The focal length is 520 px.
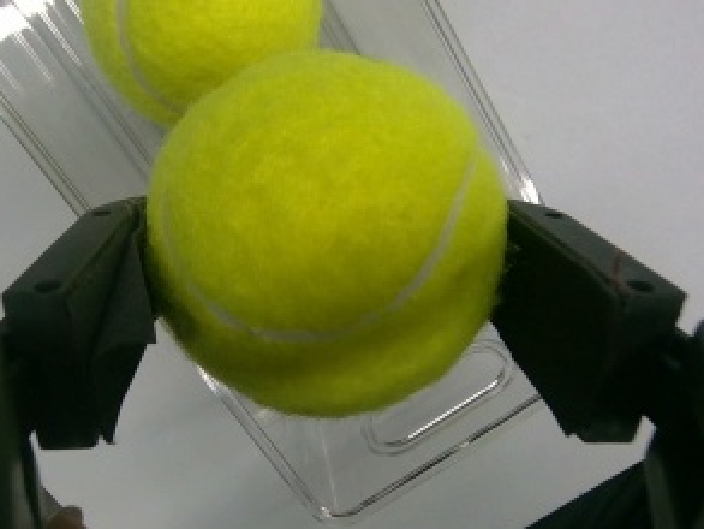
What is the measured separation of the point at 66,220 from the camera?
0.612 ft

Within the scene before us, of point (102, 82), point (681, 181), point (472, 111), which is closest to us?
point (102, 82)

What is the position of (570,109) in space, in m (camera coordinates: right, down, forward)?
(0.084, -0.060, 0.213)

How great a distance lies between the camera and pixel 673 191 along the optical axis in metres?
0.231

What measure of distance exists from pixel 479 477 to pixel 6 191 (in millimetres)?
237

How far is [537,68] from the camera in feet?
0.677

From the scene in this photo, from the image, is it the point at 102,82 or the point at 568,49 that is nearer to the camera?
the point at 102,82

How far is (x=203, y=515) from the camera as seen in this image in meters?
0.229

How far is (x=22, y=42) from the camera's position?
17.0 centimetres

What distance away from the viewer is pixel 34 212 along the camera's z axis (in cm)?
18.4

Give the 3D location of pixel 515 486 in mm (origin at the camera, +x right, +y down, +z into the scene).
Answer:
(77, 106, 255)

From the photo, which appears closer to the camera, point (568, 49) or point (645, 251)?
point (568, 49)

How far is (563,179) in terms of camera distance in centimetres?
22.0

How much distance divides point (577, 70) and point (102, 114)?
18.0 centimetres

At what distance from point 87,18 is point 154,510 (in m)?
0.200

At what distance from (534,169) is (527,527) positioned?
0.173 metres

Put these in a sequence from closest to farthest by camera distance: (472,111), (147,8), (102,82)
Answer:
1. (147,8)
2. (102,82)
3. (472,111)

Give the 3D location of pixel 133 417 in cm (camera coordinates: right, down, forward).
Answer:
(-9.2, 6.4, 21.1)

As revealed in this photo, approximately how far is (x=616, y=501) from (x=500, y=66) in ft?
0.705

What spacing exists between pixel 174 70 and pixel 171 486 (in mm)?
180

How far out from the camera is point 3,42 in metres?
0.168

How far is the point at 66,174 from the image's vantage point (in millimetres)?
183

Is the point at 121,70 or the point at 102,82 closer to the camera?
the point at 121,70
